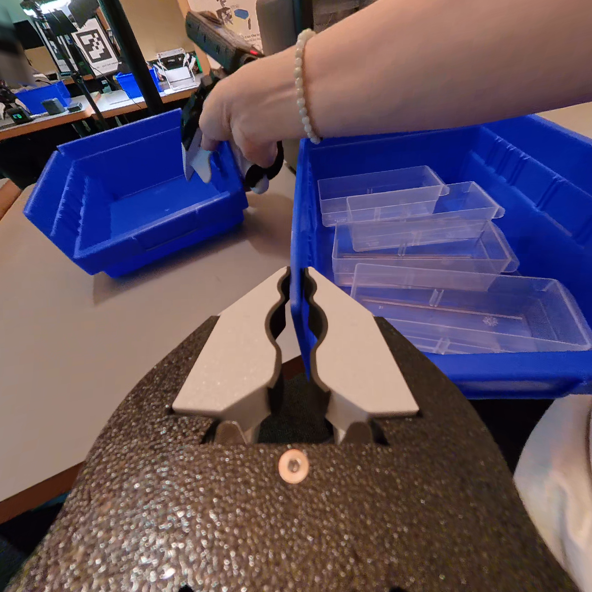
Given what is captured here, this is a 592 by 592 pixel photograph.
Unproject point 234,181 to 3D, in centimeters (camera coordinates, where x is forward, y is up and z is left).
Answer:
(32.1, 14.8, 8.0)

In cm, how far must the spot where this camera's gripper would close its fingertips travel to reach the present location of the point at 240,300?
5.5

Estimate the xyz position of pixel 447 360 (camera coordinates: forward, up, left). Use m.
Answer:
(0.125, -0.032, -0.076)

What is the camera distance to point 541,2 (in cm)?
11.7

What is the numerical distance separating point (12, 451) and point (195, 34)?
0.43 metres

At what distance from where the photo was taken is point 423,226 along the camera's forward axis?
249 mm

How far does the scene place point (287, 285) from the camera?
4.98 inches

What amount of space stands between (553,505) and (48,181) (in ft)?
1.89

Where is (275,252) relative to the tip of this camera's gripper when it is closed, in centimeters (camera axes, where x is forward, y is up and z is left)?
(15.8, 4.0, 2.6)

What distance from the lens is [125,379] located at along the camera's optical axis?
0.720 feet

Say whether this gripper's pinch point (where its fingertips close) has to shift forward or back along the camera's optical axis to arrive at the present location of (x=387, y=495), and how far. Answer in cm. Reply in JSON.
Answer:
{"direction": "back", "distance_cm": 10.7}

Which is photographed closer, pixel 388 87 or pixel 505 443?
pixel 388 87

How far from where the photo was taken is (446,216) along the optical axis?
241 millimetres

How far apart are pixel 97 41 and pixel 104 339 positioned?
2.70 m

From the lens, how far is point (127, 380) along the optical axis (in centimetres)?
21.8

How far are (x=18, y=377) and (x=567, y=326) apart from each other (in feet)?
1.50

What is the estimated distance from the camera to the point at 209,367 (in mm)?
76

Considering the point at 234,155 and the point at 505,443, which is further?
the point at 234,155

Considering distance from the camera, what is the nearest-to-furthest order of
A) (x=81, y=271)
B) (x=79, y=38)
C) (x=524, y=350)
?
(x=524, y=350) → (x=81, y=271) → (x=79, y=38)

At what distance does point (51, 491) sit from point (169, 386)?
21.6cm

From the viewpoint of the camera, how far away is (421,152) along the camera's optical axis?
0.976 feet

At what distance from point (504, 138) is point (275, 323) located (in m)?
0.30

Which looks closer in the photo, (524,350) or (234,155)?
(524,350)

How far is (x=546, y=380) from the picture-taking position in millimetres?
118

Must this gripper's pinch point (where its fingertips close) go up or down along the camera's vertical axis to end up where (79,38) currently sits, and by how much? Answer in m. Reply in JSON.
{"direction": "up", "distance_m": 1.777}

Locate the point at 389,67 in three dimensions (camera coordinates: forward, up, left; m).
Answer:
(0.157, 0.144, -0.059)

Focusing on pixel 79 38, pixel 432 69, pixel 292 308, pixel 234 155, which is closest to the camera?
pixel 292 308
